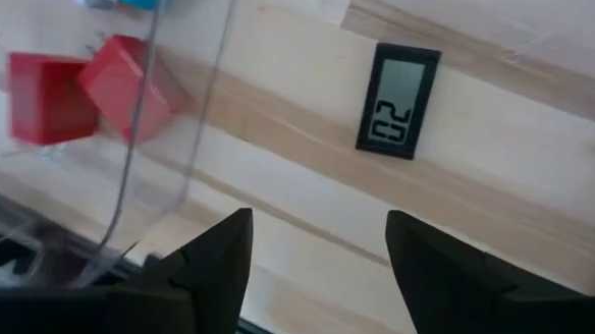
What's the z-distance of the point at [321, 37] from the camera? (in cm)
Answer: 20.4 centimetres
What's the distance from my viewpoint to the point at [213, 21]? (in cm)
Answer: 21.4 centimetres
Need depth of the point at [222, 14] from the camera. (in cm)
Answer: 21.2 centimetres
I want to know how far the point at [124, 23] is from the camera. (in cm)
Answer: 22.8 centimetres
